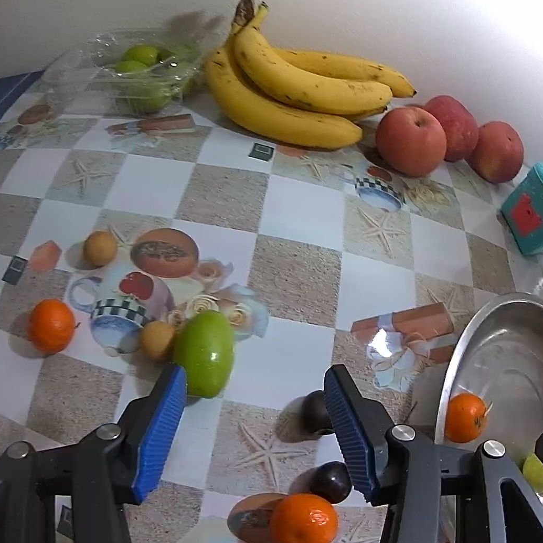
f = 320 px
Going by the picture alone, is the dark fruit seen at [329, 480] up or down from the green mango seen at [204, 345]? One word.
Down
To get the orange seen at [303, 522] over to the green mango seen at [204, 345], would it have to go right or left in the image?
Left
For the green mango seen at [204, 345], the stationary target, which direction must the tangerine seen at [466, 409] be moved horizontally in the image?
Left
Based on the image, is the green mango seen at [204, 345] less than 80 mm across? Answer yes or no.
Yes
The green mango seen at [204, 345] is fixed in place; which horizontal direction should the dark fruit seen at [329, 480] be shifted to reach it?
Left
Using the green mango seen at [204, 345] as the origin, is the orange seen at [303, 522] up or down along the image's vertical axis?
Down
